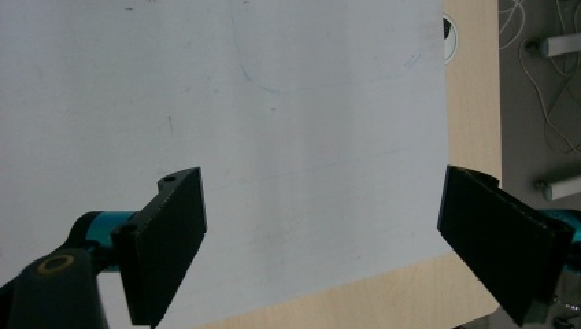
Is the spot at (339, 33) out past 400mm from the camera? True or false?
false
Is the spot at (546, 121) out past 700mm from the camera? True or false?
true
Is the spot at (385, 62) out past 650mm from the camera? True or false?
false
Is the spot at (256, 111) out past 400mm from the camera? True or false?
false
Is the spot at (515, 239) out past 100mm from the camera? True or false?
false
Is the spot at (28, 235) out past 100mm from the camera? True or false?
true
